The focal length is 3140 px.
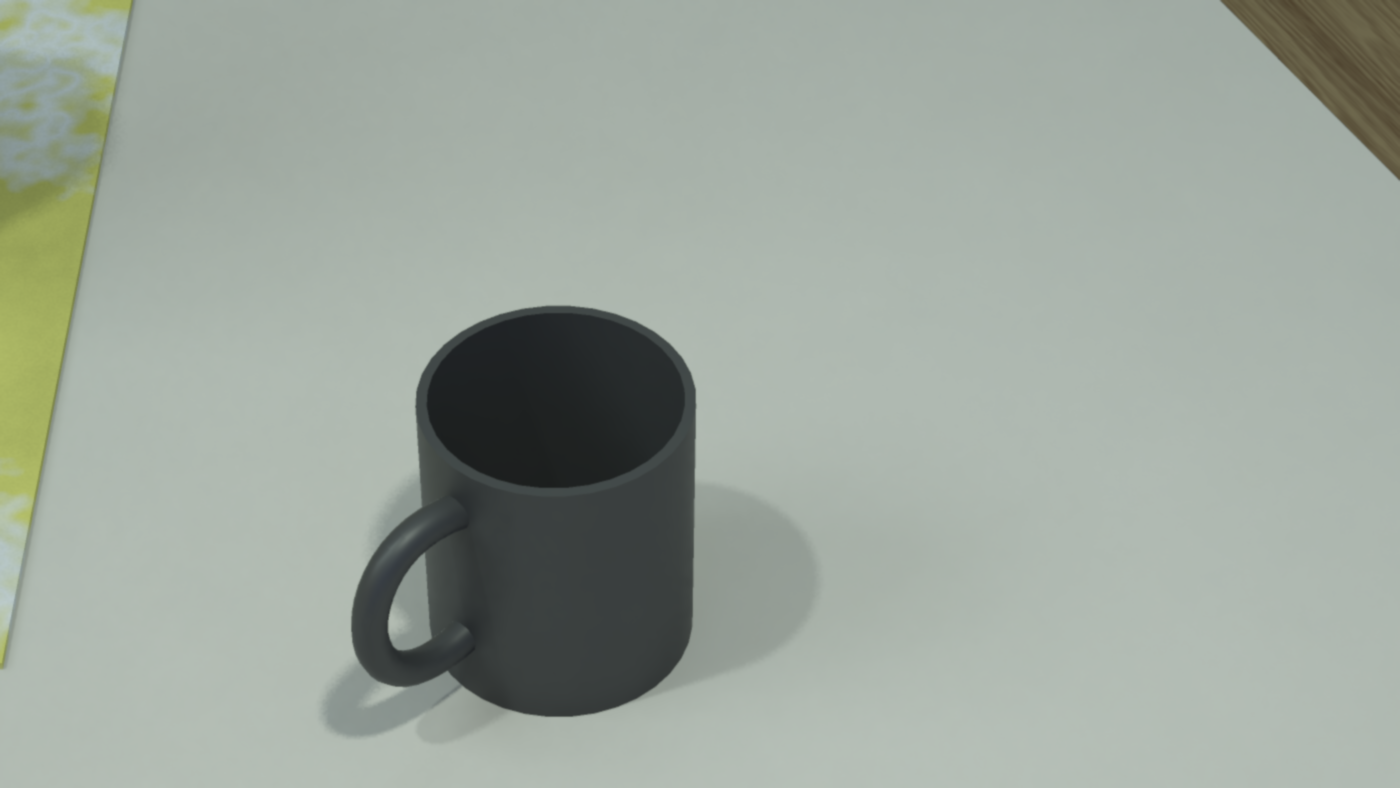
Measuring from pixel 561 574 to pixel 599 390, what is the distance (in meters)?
0.070

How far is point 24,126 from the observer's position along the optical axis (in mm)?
1053

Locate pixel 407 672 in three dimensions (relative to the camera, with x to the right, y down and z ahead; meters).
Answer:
(-0.078, 0.075, 0.839)

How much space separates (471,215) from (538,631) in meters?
0.222

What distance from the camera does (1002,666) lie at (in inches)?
34.75

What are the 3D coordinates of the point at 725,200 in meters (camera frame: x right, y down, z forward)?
(0.008, -0.064, 1.033)

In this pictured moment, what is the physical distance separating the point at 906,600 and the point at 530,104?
0.850 feet

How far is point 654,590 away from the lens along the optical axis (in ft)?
2.783

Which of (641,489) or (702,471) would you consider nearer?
(641,489)

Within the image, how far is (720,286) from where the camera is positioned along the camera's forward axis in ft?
3.284

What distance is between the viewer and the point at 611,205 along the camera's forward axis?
103.0 cm

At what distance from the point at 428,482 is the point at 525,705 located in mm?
73

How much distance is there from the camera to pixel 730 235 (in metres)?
1.020

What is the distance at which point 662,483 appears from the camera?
82.4 centimetres

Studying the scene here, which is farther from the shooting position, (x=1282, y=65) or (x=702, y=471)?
(x=1282, y=65)

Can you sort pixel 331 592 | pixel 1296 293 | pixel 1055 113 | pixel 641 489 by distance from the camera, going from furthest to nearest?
pixel 1055 113, pixel 1296 293, pixel 331 592, pixel 641 489

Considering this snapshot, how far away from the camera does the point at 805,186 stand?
1.039 meters
